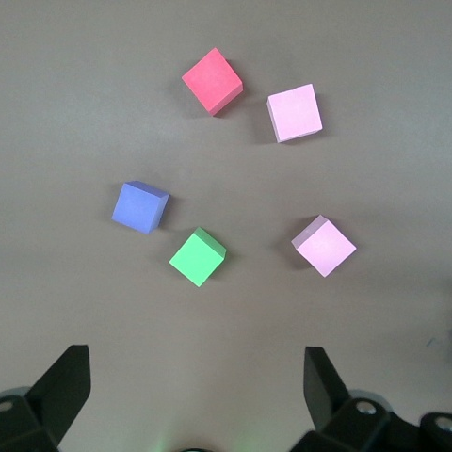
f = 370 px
Question: Asked which side of the pink block at [213, 82] the pink cube at [322, 244] is on, which answer would be a lie, left or right?
A: left
B: right
Answer: A

Question: Is it true that the pink cube at [322, 244] is anywhere but the left half of the image?
A: no
B: yes
Answer: B

Question: To crop the green block at [201, 254] out of the photo while keeping the pink block at [213, 82], which edge should you trim from: top or bottom?
A: bottom
B: top
Answer: A

Question: Once the picture is rotated 180 degrees, which would have the larger top-origin y pixel value, the pink cube at [322, 244] or the pink block at [213, 82]?
A: the pink cube
B: the pink block
Answer: B

